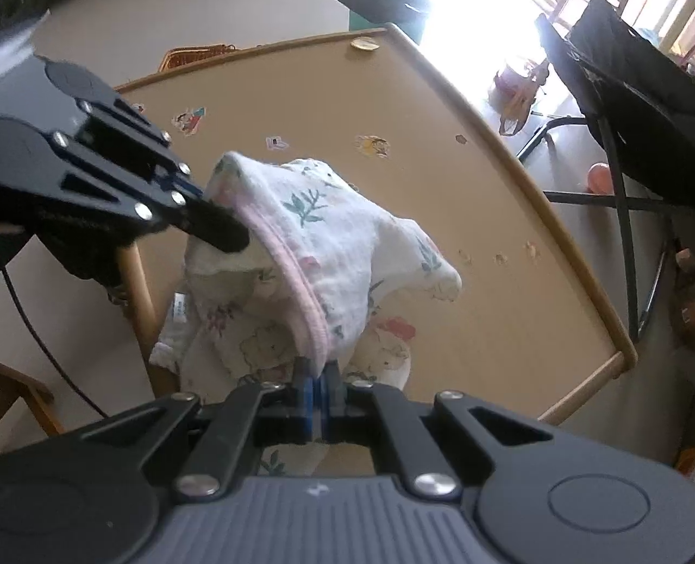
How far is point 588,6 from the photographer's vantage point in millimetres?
715

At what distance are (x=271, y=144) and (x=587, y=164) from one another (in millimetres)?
1103

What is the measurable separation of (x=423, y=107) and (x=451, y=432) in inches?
15.17

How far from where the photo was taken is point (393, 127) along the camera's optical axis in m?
0.372

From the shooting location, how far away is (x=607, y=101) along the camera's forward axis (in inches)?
21.37

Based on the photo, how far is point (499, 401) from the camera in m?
0.276

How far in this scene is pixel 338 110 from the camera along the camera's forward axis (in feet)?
1.218

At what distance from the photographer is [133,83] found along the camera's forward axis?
1.156 ft

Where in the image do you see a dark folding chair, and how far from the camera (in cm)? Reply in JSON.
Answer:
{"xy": [647, 135], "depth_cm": 52.6}

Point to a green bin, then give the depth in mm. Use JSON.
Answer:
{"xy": [384, 10], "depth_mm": 831}

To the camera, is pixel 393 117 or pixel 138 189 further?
pixel 393 117

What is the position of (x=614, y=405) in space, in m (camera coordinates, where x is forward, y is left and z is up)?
(0.760, -0.623, -0.287)

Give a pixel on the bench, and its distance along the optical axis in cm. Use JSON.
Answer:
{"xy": [511, 167], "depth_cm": 36.9}

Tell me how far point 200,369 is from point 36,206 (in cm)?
15.1

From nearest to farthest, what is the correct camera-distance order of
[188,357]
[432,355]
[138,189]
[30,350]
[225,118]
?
[138,189]
[188,357]
[432,355]
[225,118]
[30,350]

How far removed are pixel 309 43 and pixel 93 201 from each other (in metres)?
0.381

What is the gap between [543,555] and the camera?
3.8cm

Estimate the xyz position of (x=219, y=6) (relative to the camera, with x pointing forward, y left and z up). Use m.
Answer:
(1.182, 0.451, 1.012)

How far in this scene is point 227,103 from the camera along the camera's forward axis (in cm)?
35.9

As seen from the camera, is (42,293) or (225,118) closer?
(225,118)

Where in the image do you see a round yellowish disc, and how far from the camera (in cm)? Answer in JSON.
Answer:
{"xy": [365, 45], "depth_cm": 42.2}

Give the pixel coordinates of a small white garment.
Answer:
(349, 244)
